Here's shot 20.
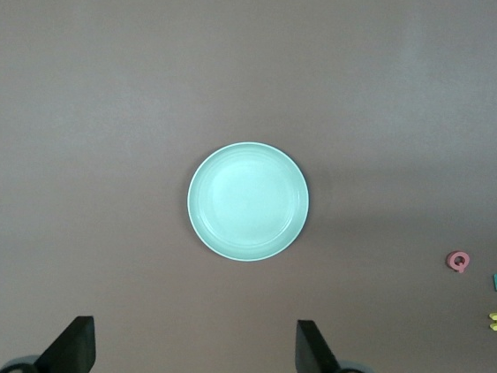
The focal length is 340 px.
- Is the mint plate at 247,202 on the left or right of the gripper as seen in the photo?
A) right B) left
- A)
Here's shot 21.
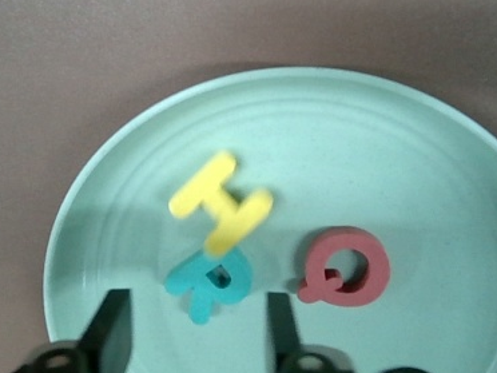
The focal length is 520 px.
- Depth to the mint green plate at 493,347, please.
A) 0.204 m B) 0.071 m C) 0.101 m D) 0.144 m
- A)
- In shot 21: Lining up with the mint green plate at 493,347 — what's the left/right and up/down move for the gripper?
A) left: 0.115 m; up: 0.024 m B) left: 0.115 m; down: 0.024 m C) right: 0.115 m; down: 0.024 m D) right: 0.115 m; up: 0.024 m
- C)
